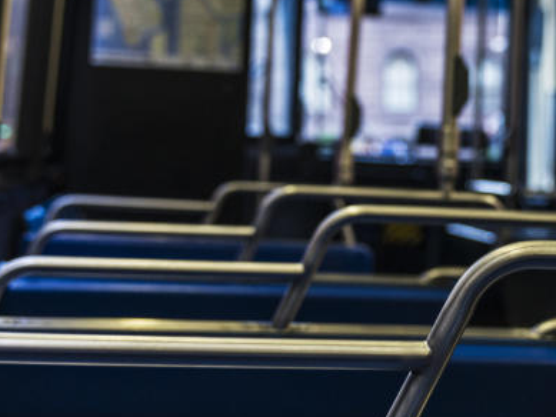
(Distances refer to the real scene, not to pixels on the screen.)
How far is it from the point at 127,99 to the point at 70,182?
1.55ft

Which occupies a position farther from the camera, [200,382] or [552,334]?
[552,334]

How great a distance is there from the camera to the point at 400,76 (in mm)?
9767

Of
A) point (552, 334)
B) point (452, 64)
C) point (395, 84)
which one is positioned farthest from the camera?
point (395, 84)

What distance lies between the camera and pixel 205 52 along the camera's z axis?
4.93 m

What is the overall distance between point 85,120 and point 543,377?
398cm

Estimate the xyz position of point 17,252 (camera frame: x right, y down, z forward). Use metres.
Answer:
(-0.86, 0.14, 3.57)

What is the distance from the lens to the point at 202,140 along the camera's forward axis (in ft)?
16.3

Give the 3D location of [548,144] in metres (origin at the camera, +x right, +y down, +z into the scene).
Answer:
(1.77, -0.41, 6.63)

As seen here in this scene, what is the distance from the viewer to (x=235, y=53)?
4942 millimetres

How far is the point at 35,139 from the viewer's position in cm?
431

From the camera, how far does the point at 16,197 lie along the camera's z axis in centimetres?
359

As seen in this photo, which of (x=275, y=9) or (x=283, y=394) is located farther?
(x=275, y=9)

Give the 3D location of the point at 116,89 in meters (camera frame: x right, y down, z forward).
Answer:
(-0.75, -0.56, 4.94)

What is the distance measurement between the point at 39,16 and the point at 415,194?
2798 mm

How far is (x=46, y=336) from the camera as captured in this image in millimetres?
770

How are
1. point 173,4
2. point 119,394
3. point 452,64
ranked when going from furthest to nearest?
point 173,4, point 452,64, point 119,394

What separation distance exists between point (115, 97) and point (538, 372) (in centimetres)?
394

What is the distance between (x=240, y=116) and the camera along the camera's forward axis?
499 cm

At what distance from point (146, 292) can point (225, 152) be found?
339cm

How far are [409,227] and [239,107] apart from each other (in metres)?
1.07

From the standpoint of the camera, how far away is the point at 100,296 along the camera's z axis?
1.61m

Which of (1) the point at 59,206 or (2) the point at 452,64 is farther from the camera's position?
(1) the point at 59,206
